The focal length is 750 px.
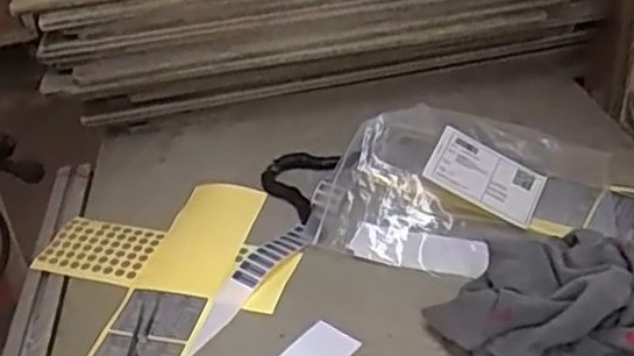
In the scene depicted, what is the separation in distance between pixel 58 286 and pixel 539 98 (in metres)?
0.62

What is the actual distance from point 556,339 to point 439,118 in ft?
0.87

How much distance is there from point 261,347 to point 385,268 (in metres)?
0.14

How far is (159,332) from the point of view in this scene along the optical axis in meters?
0.64

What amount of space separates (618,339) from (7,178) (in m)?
0.81

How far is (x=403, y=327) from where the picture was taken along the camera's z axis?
0.63m

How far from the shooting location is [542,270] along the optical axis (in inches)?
22.97

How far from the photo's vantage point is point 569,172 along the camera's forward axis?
76.3cm

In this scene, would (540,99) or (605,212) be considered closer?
(605,212)

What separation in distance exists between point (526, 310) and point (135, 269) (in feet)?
1.20

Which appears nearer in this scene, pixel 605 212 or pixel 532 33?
pixel 605 212

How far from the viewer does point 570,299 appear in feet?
1.85

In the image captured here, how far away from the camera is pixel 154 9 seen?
83.7 cm

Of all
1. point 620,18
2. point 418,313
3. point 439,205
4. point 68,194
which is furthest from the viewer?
point 620,18

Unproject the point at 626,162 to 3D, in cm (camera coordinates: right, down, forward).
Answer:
(32.6, -1.7, 81.9)

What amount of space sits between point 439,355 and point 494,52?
501 mm

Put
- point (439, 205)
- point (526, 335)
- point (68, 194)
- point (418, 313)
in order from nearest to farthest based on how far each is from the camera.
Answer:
point (526, 335)
point (418, 313)
point (439, 205)
point (68, 194)

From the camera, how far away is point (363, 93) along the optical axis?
97.7cm

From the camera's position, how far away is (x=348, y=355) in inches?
24.31

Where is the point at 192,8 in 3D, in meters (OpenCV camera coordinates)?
(-0.142, -0.193, 0.839)

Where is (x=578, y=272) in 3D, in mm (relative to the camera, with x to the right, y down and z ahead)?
(193, 70, 574)

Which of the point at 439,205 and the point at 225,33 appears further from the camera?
the point at 225,33

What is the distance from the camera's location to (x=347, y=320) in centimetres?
64.3
